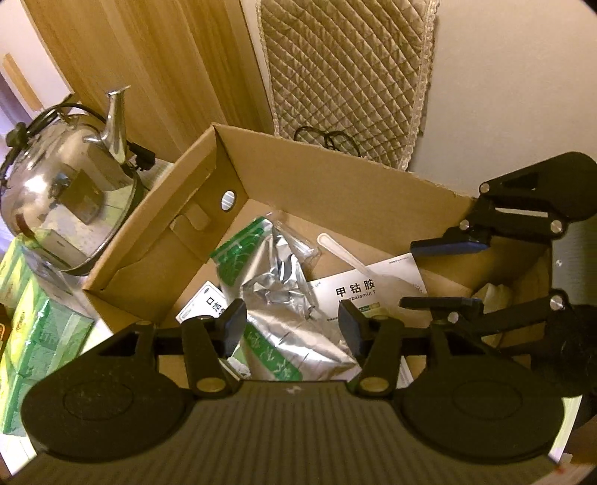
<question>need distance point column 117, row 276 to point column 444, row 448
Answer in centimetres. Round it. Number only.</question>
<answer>26</answer>
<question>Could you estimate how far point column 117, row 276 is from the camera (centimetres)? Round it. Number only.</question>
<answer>21</answer>
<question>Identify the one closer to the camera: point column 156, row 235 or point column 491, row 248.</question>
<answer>point column 491, row 248</answer>
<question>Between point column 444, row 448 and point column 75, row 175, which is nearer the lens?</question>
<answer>point column 444, row 448</answer>
